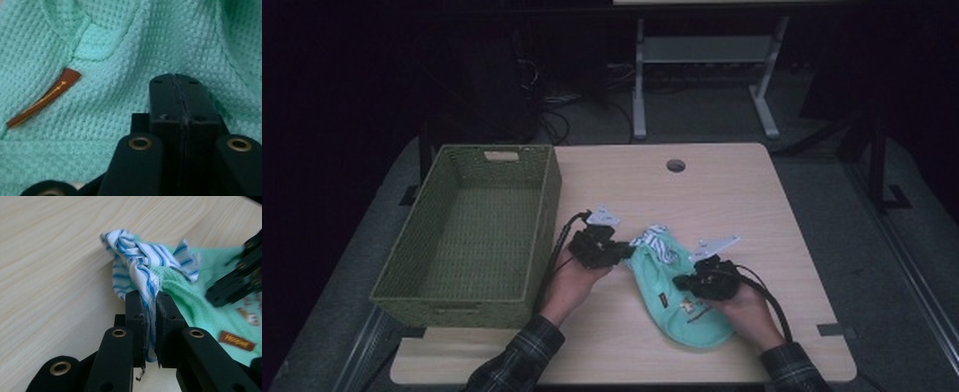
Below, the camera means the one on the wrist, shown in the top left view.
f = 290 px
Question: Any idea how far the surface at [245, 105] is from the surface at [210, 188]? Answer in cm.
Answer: I'd say 3.0 centimetres.

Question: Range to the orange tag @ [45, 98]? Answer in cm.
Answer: The camera is 9.8 centimetres from the orange tag @ [45, 98].

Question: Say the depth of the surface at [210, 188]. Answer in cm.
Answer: It's about 7.4 centimetres away.

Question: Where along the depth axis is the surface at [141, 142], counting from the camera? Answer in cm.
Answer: The surface at [141, 142] sits about 7.0 centimetres away.

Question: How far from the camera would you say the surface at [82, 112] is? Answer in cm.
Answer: 9.7 centimetres from the camera.

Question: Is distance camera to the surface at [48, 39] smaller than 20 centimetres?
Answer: Yes.

